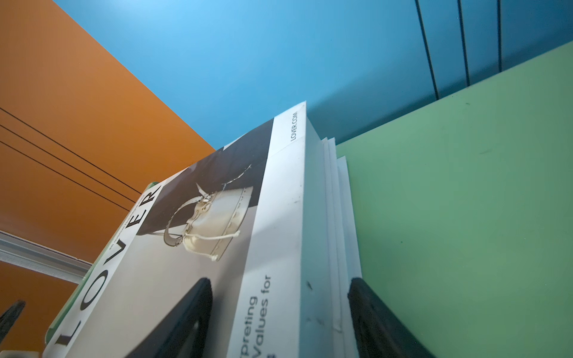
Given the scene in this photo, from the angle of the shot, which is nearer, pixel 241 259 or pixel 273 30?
pixel 241 259

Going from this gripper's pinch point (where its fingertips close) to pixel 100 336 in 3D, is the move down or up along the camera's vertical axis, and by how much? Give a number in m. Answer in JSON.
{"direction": "down", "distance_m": 0.053}

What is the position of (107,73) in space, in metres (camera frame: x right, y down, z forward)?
(-0.231, -0.125, 0.268)

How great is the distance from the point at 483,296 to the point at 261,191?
0.122 meters

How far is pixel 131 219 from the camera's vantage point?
24.5 cm

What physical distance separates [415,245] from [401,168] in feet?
0.198

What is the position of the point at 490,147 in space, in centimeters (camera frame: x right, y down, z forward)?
(13.7, -1.6, 13.0)

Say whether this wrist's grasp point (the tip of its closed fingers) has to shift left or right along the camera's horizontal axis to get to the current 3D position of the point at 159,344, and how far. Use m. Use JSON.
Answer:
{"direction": "left", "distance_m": 0.034}

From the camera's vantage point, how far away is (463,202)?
4.79 inches

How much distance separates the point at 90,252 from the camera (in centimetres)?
56.5

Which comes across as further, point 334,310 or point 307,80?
point 307,80

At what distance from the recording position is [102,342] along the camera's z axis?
131mm

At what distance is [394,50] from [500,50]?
0.130 metres

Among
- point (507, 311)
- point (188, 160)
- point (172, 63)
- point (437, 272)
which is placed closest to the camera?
point (507, 311)

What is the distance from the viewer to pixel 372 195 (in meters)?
0.162

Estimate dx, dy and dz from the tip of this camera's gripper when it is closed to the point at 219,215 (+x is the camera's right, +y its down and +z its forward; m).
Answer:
(-0.042, -0.023, 0.048)

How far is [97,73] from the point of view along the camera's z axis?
26.8 cm

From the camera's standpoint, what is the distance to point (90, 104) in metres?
0.295

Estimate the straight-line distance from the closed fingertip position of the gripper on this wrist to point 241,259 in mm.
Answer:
23

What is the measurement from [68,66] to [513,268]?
1.497 ft

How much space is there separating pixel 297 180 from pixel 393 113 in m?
0.259

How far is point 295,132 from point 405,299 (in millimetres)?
120

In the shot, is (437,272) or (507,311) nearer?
(507,311)

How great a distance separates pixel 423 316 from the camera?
0.339ft

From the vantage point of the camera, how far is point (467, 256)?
0.351 ft

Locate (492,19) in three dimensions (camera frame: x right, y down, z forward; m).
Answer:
(0.243, -0.164, 0.229)

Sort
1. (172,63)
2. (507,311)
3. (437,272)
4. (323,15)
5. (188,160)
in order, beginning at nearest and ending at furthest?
(507,311)
(437,272)
(323,15)
(172,63)
(188,160)
